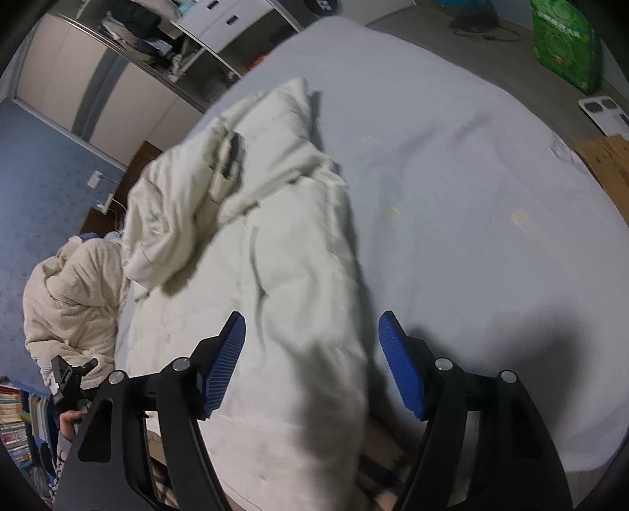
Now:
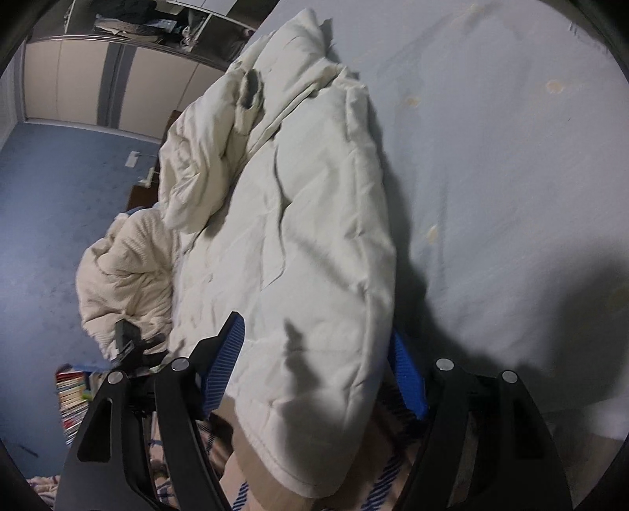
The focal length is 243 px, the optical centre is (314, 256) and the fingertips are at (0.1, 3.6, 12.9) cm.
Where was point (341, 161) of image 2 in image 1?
[322, 272]
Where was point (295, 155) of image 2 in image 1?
[275, 250]
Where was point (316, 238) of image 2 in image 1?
[298, 343]
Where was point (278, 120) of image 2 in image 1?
[255, 197]
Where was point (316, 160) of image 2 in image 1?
[297, 264]
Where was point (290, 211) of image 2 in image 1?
[270, 309]
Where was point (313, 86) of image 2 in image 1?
[296, 173]
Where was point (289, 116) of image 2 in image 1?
[269, 199]
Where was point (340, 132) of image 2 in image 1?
[322, 239]
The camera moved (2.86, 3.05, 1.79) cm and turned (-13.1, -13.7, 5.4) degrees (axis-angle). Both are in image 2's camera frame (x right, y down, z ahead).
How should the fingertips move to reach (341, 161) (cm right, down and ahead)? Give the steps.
In image 1: (322, 272)
Lens distortion: too large to triangulate
Depth by eye ≈ 14.6 cm
Right of the camera ≈ 1.7 cm
Down from the camera ≈ -6.0 cm
Offset = (right, down, depth) − fingertips = (1.7, -6.0, 14.6) − (0.1, 3.6, 12.9) = (1.6, -9.6, 1.7) cm
Between the fingers? no
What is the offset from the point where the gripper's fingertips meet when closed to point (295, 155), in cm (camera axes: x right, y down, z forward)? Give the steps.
In image 1: (275, 250)
Lens distortion: too large to triangulate
Depth by eye ≈ 18.4 cm
Right of the camera ≈ -1.5 cm
Down from the camera ≈ -8.1 cm
Offset = (right, down, depth) − fingertips = (-1.5, -8.1, 18.4) − (0.1, 3.6, 12.9) = (-1.6, -11.7, 5.5) cm
Between the fingers? no
